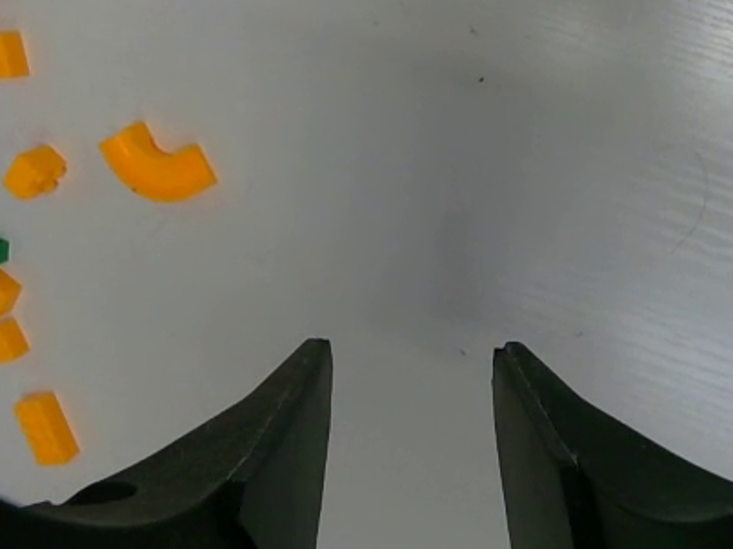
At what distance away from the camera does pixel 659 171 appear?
0.206 meters

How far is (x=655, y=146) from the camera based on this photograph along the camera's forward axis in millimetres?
203

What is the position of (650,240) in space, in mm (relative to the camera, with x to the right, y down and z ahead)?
(87, -10, 214)

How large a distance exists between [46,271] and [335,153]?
0.142 m

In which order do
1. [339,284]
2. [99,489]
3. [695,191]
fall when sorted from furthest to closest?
[339,284], [695,191], [99,489]

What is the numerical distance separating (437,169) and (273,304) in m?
0.083

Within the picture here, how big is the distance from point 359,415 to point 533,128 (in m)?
0.128

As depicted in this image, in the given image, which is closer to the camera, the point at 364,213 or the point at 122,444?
the point at 364,213

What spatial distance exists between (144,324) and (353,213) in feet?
0.350

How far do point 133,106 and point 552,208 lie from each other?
0.152 metres

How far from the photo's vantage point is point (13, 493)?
1.198 ft

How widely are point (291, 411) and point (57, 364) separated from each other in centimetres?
25.1

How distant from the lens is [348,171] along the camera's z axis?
0.789ft

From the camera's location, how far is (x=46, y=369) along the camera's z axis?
32.5cm

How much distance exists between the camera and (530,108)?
21.2 centimetres

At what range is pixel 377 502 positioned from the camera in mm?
288

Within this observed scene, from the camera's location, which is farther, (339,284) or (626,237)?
(339,284)

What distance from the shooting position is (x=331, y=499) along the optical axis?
29.6 centimetres

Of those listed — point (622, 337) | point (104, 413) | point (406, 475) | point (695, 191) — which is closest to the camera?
point (695, 191)

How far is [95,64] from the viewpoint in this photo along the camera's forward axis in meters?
0.259

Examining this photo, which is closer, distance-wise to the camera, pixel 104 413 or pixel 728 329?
pixel 728 329

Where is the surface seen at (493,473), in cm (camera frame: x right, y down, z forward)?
(4.7, 7.4, 26.4)

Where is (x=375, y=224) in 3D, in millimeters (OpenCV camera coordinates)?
(3, -17, 244)
